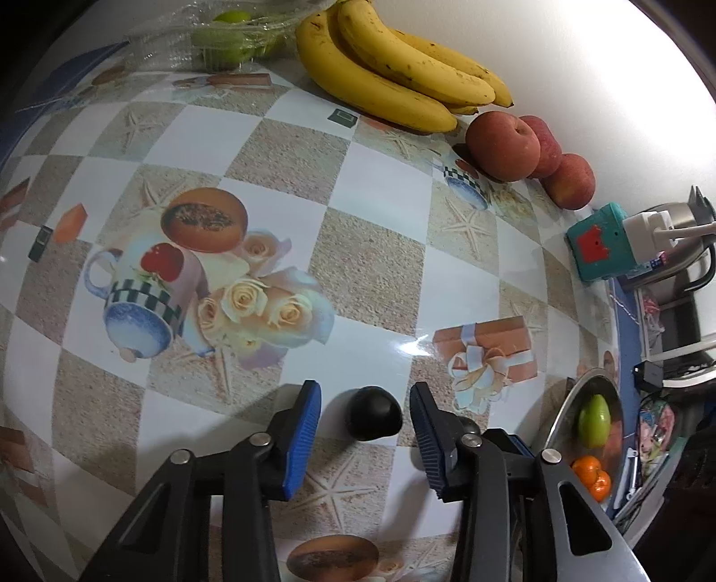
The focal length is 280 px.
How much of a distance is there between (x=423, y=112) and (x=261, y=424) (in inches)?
9.49

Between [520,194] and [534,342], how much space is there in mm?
158

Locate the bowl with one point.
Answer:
(564, 416)

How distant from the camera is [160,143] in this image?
4.66 inches

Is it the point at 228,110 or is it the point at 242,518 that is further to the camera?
the point at 228,110

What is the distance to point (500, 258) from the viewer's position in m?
0.19

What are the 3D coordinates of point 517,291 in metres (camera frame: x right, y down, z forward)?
(0.122, -0.019, 0.192)

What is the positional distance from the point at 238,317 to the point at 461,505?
174 millimetres

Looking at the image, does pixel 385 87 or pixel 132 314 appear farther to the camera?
pixel 385 87

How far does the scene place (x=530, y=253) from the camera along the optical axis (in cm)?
21.2

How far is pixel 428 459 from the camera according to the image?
83 millimetres

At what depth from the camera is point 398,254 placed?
16.0 cm

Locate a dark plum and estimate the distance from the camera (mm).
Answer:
[373, 411], 115 mm

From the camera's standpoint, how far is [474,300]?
0.17 m

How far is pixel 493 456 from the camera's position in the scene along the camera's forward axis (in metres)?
0.07

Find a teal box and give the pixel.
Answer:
[600,246]

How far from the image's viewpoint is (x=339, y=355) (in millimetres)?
135

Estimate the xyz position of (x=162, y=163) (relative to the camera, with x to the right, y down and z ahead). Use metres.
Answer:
(-0.125, -0.095, 0.118)

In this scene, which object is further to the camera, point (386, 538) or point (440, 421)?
point (386, 538)

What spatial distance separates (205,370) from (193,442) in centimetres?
3.6
